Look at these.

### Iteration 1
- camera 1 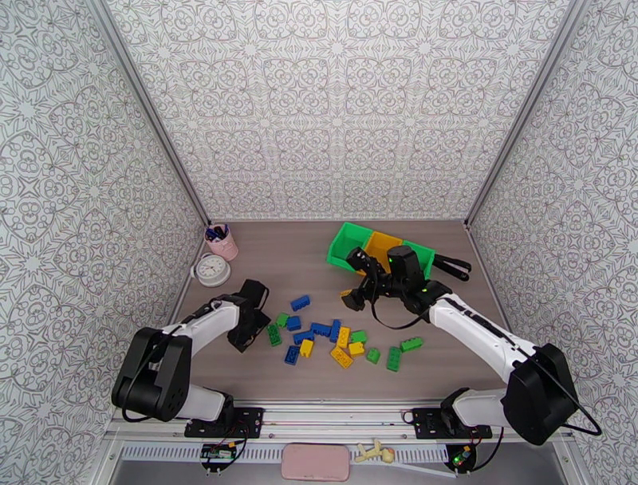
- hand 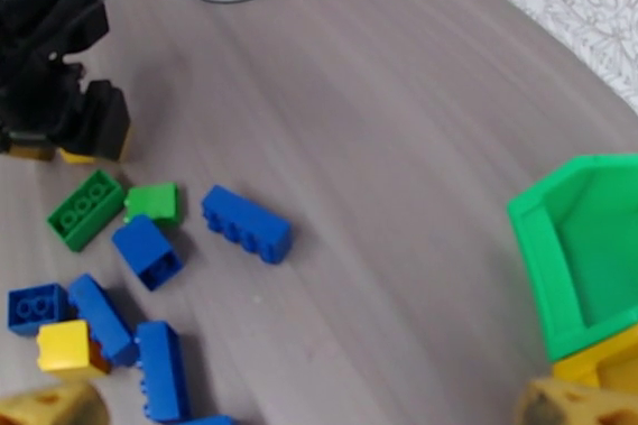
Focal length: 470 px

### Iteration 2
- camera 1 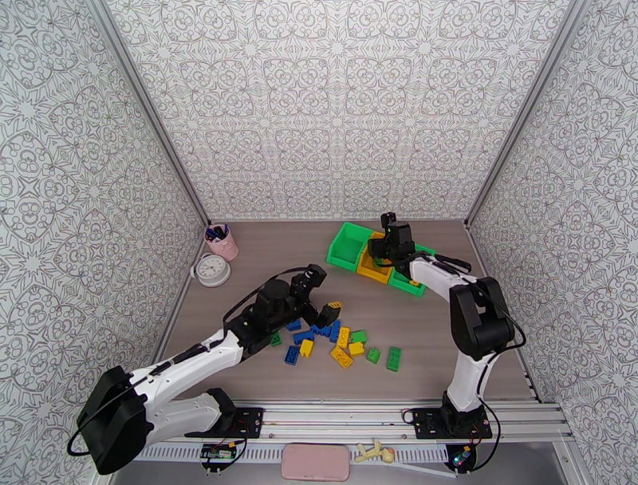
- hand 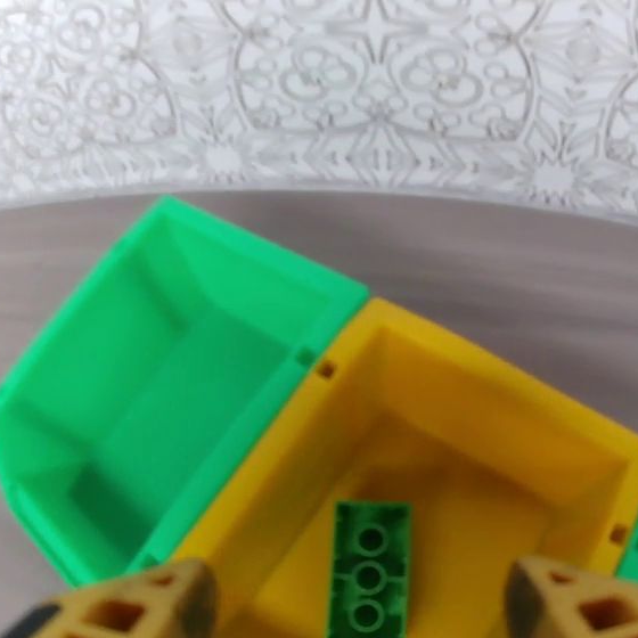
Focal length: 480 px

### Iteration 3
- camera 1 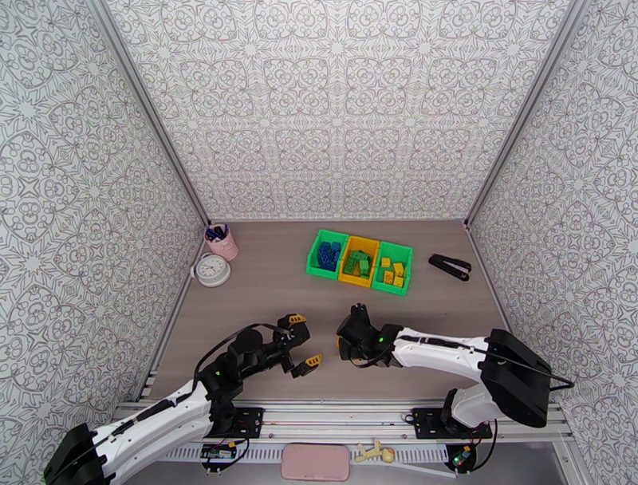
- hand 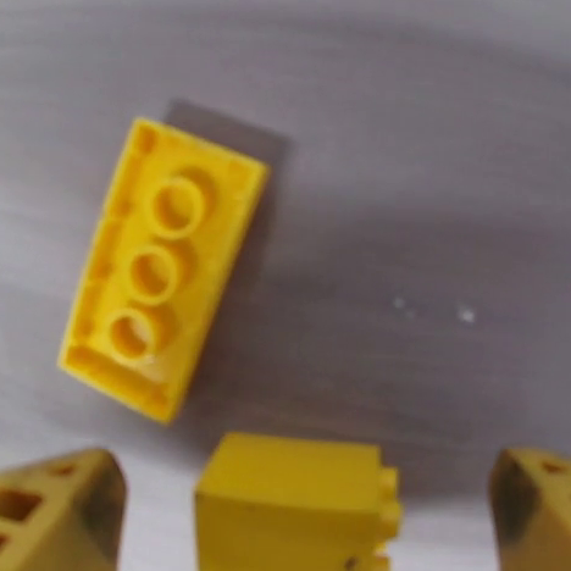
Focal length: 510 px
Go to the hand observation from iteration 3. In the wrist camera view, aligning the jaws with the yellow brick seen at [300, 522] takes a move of 0.004 m left and 0.005 m down.
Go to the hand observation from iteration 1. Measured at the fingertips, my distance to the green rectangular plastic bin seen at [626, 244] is 0.347 m.
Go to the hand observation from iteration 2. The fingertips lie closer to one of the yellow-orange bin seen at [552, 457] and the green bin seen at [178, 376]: the yellow-orange bin.
